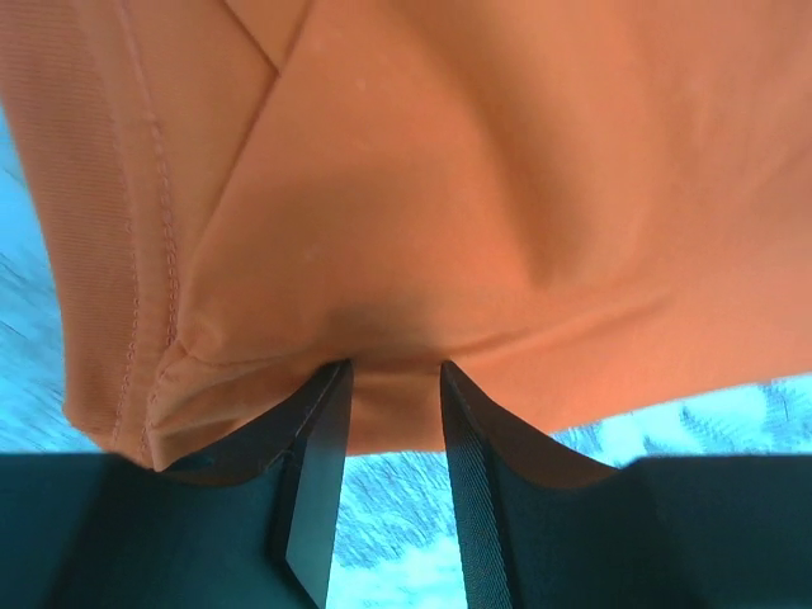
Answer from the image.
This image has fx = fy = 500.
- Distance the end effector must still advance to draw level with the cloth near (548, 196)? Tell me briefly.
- Estimated 2.1 centimetres.
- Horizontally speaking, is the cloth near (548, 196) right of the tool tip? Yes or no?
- yes
